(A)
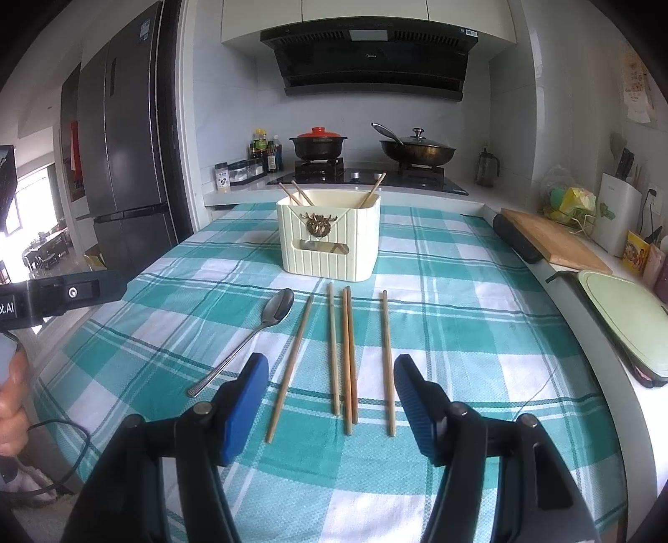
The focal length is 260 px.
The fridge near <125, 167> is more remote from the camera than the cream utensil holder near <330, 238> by 41.5 centimetres.
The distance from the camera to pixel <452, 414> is 7.2 centimetres.
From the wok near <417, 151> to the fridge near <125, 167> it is 127.9 centimetres.
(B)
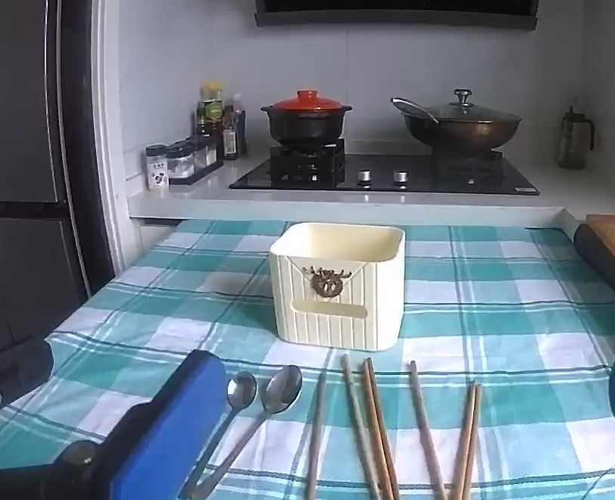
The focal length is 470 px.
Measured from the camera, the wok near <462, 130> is 105.5 centimetres away.
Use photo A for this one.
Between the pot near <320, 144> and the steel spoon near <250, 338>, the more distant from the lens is the pot.
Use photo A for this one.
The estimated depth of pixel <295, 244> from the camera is 42.1 centimetres.
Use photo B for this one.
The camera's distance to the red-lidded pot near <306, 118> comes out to 118.7 centimetres.
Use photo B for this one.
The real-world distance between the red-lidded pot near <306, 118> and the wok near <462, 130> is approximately 40.4 centimetres.
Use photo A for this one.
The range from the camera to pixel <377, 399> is 24.0 centimetres.
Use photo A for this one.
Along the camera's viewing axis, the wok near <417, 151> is 81.4 centimetres out.
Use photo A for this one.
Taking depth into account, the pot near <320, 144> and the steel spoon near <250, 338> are 89.7 centimetres apart.
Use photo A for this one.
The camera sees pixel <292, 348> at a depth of 30.2 centimetres.
